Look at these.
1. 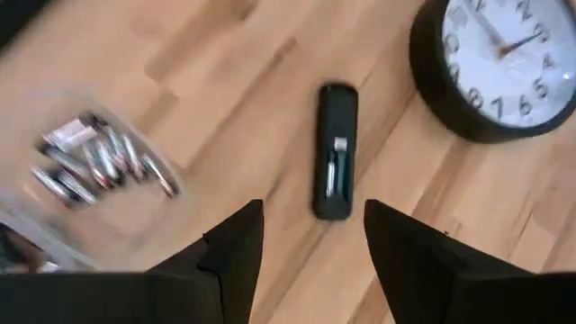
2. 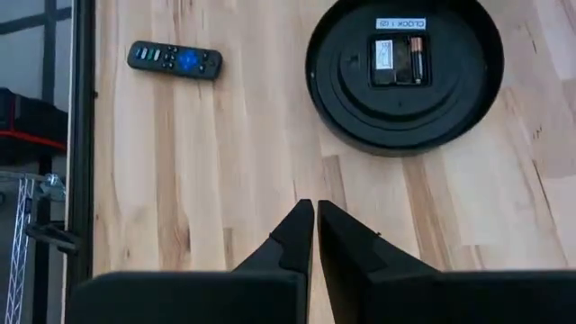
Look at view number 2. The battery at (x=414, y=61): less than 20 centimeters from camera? no
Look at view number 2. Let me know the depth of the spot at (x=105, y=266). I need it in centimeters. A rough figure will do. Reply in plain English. Along the camera's viewing axis, the spot at (x=105, y=266) is 38 centimeters out.
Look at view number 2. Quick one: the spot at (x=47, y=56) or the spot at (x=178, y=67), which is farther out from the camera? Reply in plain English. Of the spot at (x=178, y=67) and the spot at (x=47, y=56), the one farther from the camera is the spot at (x=47, y=56).
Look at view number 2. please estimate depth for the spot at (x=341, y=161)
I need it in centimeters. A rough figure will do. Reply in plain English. Relative to the camera, the spot at (x=341, y=161) sits at a depth of 36 centimeters.
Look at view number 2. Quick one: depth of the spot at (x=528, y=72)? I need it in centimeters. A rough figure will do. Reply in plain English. The camera sees the spot at (x=528, y=72) at a depth of 34 centimeters.
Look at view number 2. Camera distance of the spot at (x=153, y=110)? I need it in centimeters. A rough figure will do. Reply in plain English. In camera coordinates, the spot at (x=153, y=110) has a depth of 41 centimeters.
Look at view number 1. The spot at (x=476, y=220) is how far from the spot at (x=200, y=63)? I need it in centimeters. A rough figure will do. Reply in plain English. distance from the spot at (x=200, y=63) to the spot at (x=476, y=220) is roughly 39 centimeters
